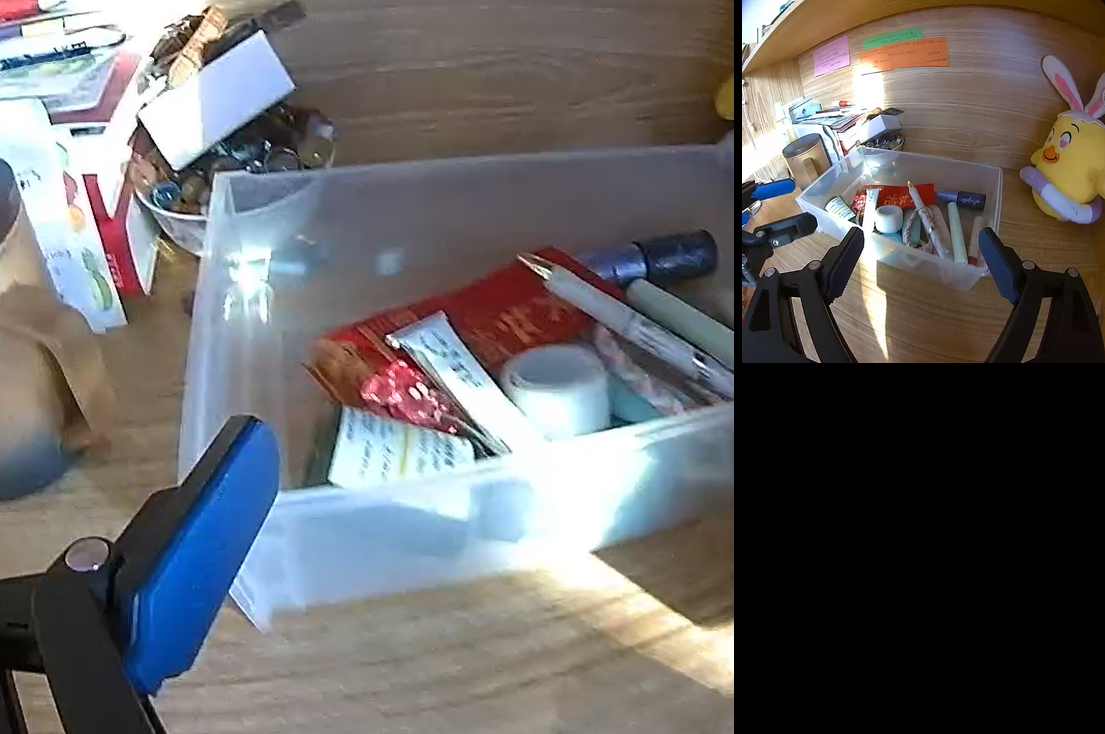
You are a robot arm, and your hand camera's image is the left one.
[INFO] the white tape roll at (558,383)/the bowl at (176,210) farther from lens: bowl
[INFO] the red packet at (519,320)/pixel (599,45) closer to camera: red packet at (519,320)
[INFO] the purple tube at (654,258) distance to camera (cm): 28.7
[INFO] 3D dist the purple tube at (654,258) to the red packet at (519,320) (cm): 8.6
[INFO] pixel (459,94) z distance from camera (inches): 14.3
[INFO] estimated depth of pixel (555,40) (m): 0.345
